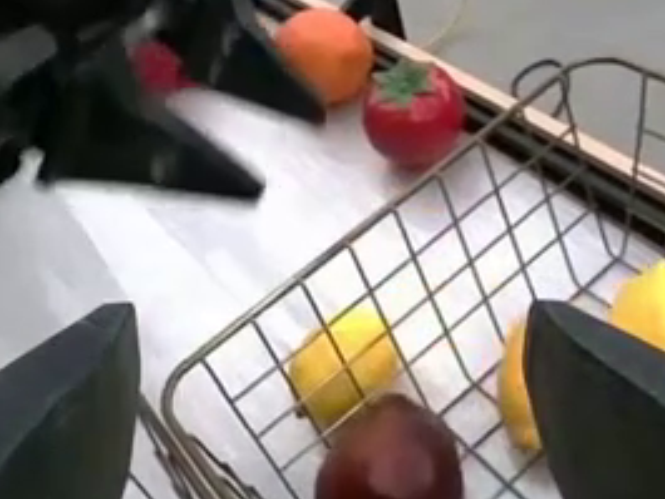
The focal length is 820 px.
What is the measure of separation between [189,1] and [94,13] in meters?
0.071

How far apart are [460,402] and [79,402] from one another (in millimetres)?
399

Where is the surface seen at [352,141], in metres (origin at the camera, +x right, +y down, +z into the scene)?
(0.014, -0.084, 0.629)

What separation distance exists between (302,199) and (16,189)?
27.6 cm

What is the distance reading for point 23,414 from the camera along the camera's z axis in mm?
71

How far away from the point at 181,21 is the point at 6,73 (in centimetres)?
12.9

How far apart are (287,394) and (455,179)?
0.195m

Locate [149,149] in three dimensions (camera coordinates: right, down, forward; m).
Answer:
(-0.069, -0.038, 0.299)

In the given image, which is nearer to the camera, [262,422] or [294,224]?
[262,422]

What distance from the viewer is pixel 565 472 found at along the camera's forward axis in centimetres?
9.9

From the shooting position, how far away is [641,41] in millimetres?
2074

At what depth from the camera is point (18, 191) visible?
0.694 m

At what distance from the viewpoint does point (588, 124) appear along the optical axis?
1871 mm

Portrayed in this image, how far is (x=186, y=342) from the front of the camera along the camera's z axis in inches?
21.08

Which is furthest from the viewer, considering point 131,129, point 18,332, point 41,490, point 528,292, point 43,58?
point 18,332

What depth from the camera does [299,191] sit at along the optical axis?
605 millimetres

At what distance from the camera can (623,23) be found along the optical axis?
2.138 meters

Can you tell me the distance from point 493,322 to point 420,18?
2.018 metres

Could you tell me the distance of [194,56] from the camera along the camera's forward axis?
1.230 ft

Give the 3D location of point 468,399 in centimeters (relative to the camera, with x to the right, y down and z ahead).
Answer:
(7.3, 8.2, 46.1)

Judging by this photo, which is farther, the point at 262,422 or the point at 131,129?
the point at 262,422

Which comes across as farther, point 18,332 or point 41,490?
point 18,332

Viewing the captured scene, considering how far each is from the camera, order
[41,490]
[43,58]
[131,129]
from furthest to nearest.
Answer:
[131,129] > [43,58] > [41,490]
